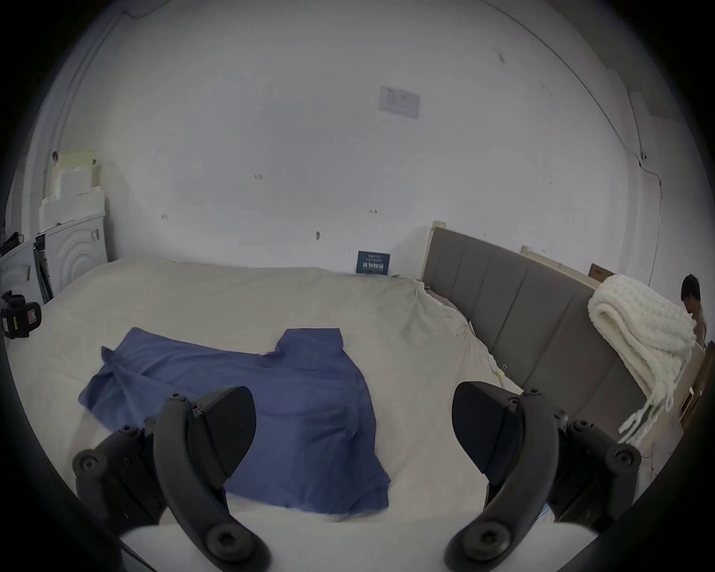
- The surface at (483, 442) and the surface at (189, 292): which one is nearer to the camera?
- I'd say the surface at (483, 442).
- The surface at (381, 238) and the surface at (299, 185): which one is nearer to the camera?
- I'd say the surface at (299, 185).
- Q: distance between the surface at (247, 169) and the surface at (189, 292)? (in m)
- Somewhere around 0.658 m.
